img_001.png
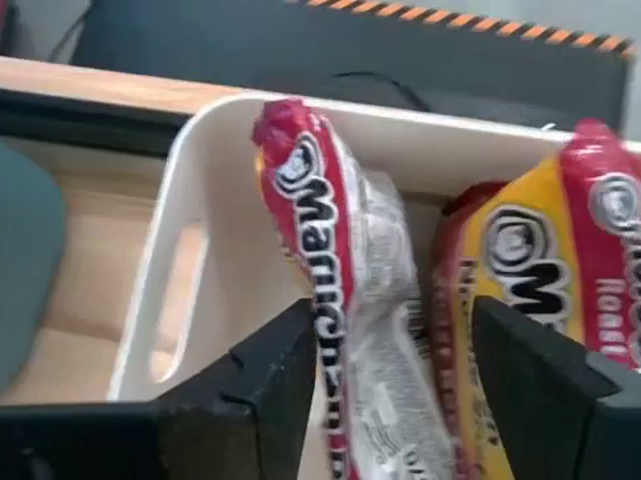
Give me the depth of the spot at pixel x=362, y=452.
4.1 in
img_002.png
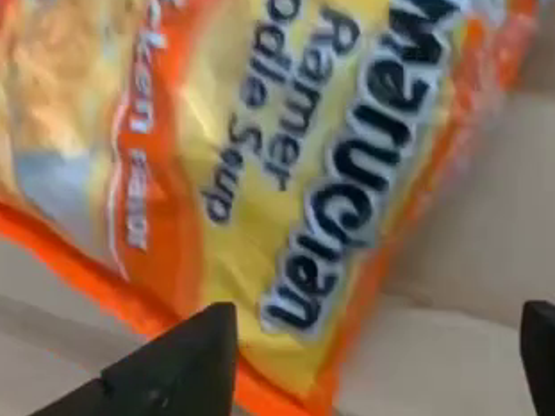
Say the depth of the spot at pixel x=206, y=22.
4.5 in
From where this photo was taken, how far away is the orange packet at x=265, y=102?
4.4 in
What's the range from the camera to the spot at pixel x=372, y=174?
4.2 in
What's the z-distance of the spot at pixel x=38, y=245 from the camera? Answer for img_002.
6.0 in
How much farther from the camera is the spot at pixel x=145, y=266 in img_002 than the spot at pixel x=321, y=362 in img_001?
1.5 in
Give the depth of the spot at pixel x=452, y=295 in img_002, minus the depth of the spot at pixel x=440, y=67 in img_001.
-37.2 in
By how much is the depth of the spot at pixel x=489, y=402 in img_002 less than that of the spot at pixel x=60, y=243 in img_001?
3.7 in
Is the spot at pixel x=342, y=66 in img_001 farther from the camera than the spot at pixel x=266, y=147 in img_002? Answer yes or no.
Yes
